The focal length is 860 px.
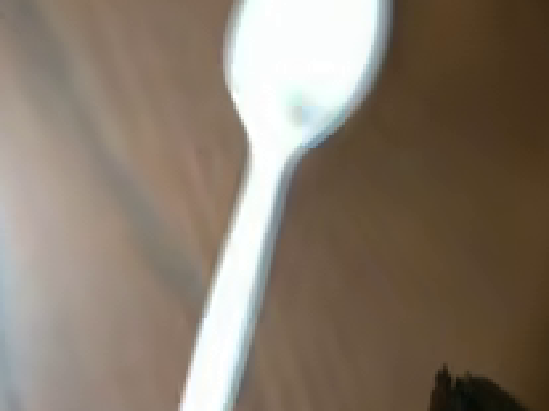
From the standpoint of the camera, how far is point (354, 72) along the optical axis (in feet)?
0.792

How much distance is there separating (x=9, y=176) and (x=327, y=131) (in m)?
0.091

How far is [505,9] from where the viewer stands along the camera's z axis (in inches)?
9.81

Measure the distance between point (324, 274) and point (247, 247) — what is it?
0.024 meters

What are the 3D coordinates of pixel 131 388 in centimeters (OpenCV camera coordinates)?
(-4.2, 5.2, 25.2)

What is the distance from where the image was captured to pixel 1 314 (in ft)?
0.797

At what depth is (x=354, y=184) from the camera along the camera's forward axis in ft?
0.823

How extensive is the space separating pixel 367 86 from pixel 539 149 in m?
0.054

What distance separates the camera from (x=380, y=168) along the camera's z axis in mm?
251

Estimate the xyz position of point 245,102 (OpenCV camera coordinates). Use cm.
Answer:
(-0.9, -2.9, 23.7)

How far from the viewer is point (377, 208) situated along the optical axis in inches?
9.96

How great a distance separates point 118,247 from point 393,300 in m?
0.081

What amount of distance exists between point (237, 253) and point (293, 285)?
1.9 centimetres

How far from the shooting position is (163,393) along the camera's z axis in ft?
0.830

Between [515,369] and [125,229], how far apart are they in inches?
4.77

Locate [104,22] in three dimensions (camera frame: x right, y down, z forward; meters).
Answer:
(-0.048, -0.051, 0.234)

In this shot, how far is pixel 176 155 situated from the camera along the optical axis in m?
0.243

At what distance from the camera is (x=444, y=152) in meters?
0.253
